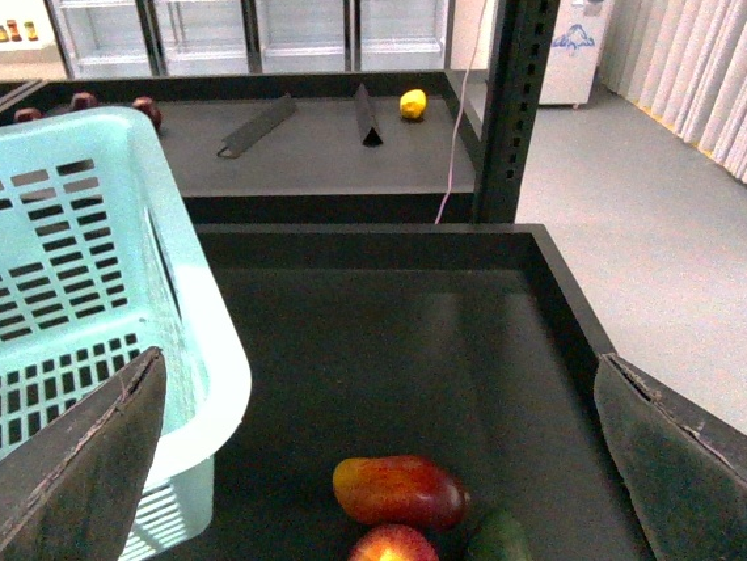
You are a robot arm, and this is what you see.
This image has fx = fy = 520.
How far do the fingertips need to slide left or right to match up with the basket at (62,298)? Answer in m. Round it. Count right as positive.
-0.24

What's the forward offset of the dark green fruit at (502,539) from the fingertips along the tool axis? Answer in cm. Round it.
17

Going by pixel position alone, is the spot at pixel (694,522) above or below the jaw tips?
Below

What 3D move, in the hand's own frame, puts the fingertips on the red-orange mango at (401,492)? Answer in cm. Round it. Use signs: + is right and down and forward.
5, 35, 22

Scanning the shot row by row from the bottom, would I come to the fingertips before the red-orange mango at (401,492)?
No

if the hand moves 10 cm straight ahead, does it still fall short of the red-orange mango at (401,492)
Yes

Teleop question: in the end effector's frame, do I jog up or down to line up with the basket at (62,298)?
down

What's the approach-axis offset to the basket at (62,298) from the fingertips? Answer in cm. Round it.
28

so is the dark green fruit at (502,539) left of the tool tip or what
No

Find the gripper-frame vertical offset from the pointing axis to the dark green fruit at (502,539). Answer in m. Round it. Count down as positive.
0.35

